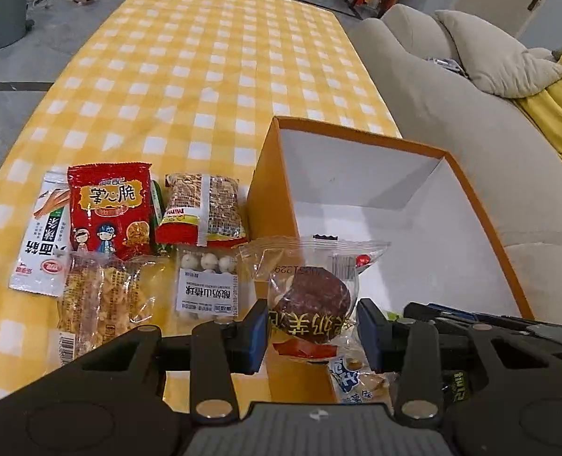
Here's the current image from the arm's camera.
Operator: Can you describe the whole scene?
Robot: A black gripper holds a clear snack packet next to an open box with a white interior, which already has some packets in it. More packaged snacks lie to the left on a yellow and white checked cloth. A pale sofa is visible in the background on the right.
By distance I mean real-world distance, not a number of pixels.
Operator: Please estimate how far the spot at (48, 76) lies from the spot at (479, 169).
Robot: 141.4 centimetres.
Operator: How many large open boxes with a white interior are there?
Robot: There is one large open box with a white interior.
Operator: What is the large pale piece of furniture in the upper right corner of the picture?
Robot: It is a light grey or beige sofa with cushions.
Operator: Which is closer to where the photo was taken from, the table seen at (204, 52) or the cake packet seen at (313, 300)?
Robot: The cake packet.
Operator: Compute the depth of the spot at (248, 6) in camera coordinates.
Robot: 76.7 centimetres.
